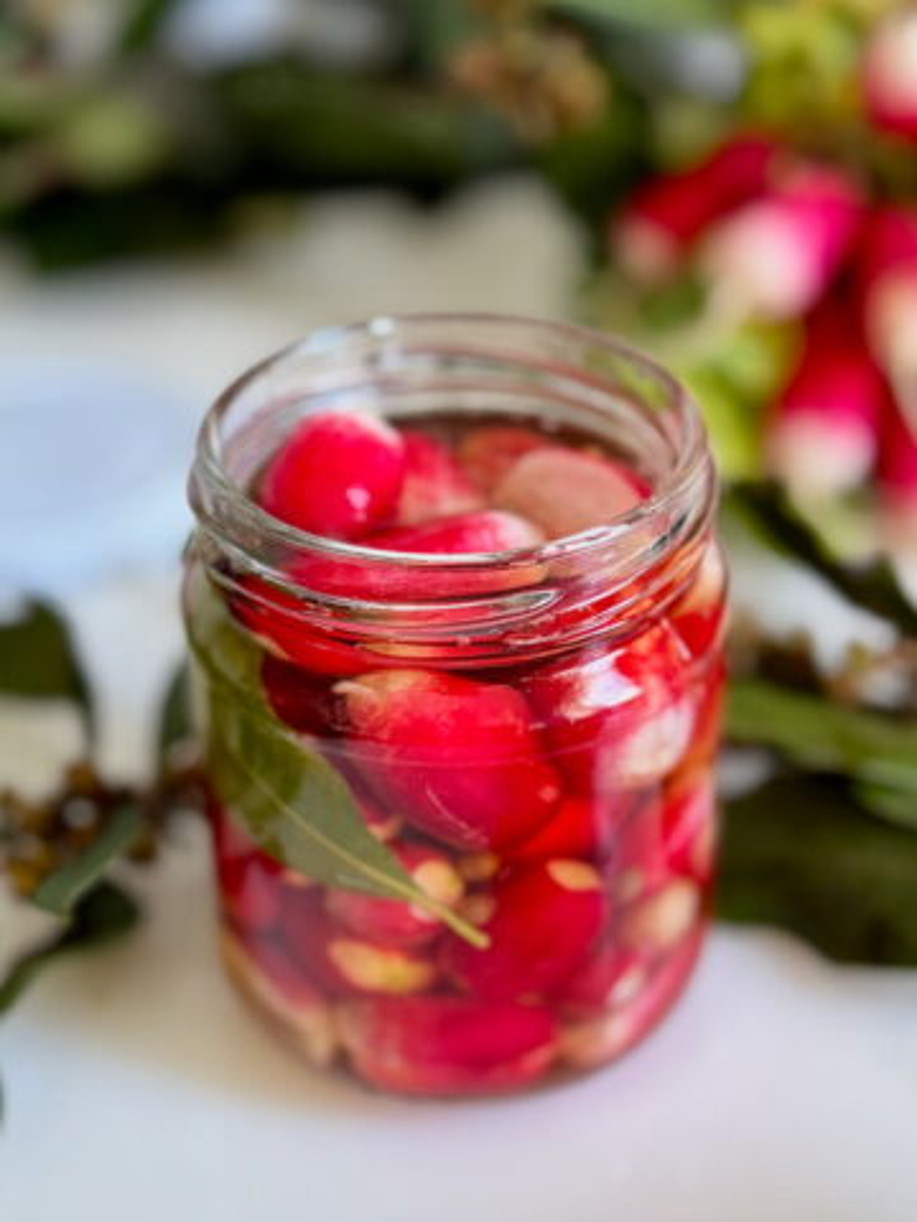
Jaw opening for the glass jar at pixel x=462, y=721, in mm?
66 millimetres
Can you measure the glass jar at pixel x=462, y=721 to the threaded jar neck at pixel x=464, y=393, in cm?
7.6 centimetres
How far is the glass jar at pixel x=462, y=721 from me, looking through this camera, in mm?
329 millimetres
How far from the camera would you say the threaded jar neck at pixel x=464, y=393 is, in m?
0.390 metres
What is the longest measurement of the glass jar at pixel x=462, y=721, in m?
0.099 metres
